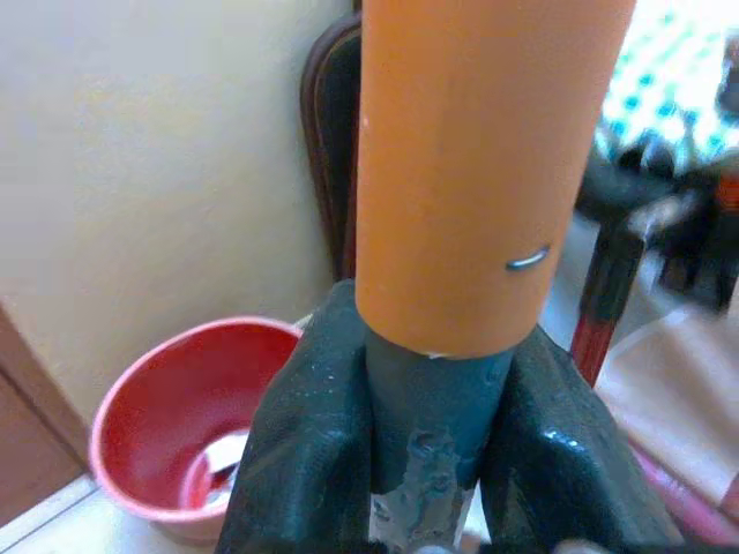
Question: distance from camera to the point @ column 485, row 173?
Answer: It's 0.053 metres away.

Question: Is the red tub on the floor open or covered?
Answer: Open

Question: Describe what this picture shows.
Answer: A close-up of an orange cylinder above dark gripper fingers, with a red tub on the floor, a chair by a pale wall and a blurry cluttered area on the right.

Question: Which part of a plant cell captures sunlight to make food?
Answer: The chloroplast

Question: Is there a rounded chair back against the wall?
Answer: Yes, a dark chair back with a rounded top is by the wall.

